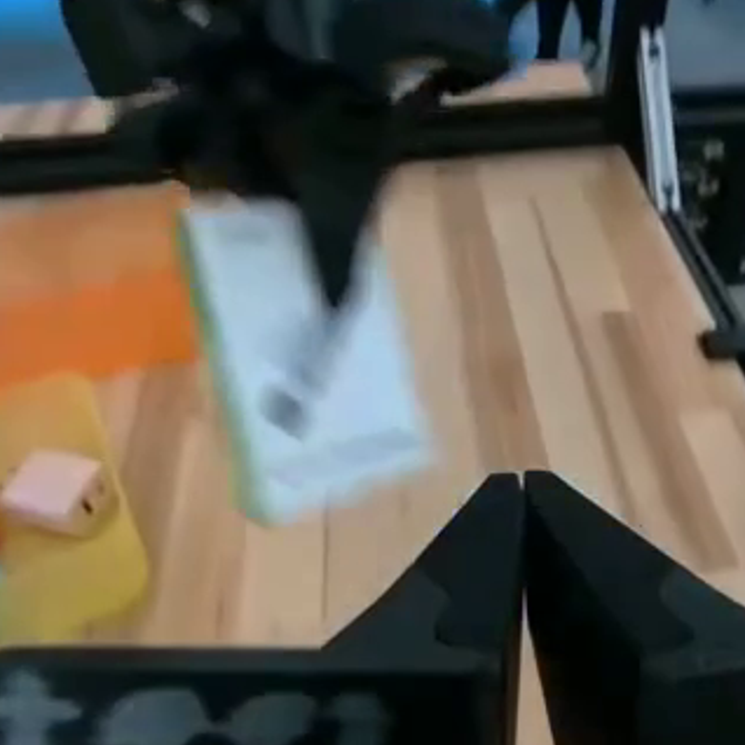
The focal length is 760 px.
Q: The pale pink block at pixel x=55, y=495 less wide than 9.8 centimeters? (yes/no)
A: yes
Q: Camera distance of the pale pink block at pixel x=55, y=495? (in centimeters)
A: 41.8 centimeters
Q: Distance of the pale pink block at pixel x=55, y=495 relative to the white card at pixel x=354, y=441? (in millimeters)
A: 213 millimeters
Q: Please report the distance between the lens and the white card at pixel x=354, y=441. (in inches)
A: 12.3 inches
